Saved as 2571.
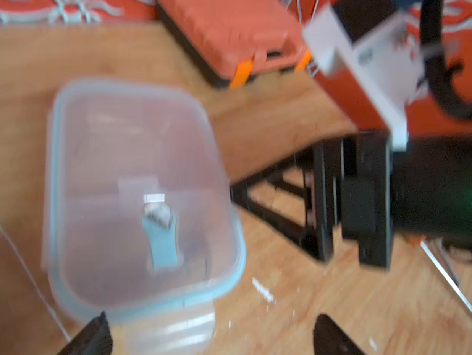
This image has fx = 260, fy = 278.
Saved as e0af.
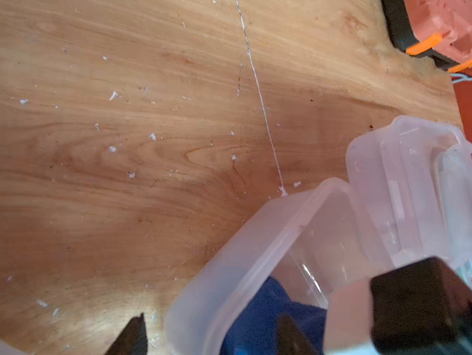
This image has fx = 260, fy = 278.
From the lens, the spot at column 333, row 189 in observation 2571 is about 150 millimetres away.
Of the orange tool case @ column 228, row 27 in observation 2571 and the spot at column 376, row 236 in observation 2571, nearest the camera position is the spot at column 376, row 236 in observation 2571.
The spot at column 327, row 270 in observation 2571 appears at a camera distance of 321 millimetres.
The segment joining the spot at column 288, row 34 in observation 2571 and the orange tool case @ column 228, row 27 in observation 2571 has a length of 134 millimetres.
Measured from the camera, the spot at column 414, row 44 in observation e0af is 420 millimetres away.
